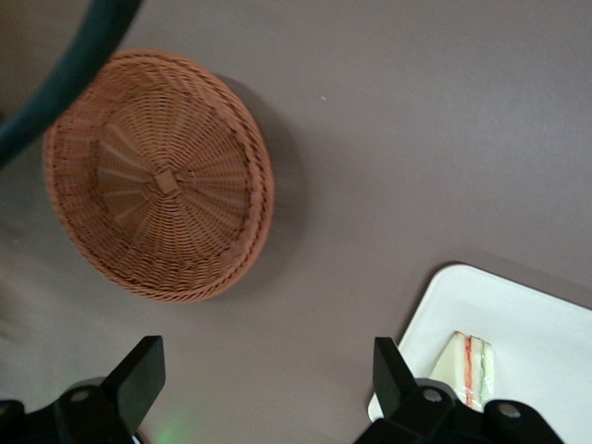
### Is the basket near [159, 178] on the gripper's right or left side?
Left

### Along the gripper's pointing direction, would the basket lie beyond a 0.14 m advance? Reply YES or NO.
YES

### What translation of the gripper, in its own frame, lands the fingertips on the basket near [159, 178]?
Left: 0.160 m, up: 0.065 m, forward: 0.300 m

